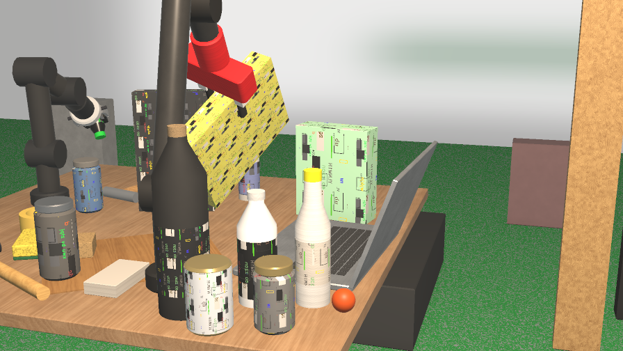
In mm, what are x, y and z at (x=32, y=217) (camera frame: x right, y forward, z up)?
(-597, 1530, -90)

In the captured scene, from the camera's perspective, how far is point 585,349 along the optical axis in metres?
2.37

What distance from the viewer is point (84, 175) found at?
1693mm

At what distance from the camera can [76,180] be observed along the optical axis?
170.0 centimetres

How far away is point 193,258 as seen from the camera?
1118mm

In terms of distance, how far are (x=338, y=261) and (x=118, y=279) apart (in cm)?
40.9

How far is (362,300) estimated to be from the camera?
1230mm

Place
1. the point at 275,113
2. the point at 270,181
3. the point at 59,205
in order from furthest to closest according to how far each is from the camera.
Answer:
1. the point at 270,181
2. the point at 275,113
3. the point at 59,205

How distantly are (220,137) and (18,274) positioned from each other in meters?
0.48

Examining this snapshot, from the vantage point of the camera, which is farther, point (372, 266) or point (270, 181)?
point (270, 181)

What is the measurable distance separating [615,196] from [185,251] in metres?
1.59

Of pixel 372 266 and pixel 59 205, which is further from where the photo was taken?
pixel 372 266

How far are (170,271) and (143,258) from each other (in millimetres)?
307

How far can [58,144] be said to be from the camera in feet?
5.76

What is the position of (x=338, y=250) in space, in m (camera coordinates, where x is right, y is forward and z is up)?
(0.055, 1.433, -0.150)

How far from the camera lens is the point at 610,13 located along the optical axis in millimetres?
2109

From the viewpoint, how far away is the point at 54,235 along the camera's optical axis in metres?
1.28

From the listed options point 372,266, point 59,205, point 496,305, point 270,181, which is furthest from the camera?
point 496,305

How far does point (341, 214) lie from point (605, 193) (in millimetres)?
1030

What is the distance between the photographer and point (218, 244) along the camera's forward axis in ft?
4.95

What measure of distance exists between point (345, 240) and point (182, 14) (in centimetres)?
56.9

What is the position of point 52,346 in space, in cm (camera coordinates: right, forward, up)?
(-87.9, 242.8, -57.9)
